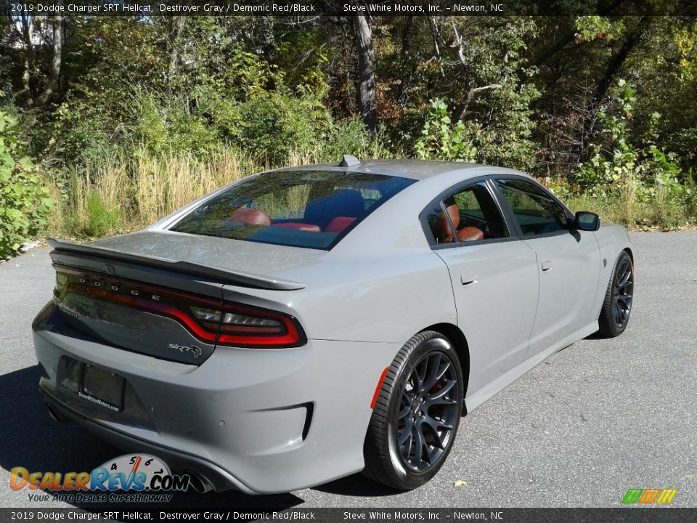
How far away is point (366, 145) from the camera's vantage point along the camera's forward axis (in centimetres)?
1339

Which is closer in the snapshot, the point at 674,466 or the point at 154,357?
the point at 154,357

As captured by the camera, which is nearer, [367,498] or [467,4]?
[367,498]

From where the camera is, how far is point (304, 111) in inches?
582

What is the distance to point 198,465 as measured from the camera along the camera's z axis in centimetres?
240

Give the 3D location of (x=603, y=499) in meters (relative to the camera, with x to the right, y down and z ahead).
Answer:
(1.15, 1.07, 2.91)

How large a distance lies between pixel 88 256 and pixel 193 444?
38.4 inches

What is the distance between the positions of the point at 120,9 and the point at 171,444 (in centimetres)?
1982

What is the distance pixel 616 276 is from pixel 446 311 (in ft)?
8.61

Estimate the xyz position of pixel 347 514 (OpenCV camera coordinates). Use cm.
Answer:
(0, 108, 278)

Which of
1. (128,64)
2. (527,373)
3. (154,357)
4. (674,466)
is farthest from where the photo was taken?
(128,64)

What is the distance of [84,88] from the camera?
18.4 meters

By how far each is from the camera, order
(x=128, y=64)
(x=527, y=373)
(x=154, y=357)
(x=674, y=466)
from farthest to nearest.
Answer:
(x=128, y=64) → (x=527, y=373) → (x=674, y=466) → (x=154, y=357)

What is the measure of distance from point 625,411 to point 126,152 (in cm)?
1036

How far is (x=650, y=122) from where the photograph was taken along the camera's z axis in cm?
1461

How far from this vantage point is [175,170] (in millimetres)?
11008

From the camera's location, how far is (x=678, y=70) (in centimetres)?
2186

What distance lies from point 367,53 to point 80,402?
19.5 meters

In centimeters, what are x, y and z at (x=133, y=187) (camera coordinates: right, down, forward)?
(-355, -121, 1070)

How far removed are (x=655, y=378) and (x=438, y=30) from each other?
17.6 m

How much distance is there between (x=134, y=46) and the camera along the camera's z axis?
1912 centimetres

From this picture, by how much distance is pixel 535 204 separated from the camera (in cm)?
434

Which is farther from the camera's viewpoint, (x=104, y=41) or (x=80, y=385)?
(x=104, y=41)
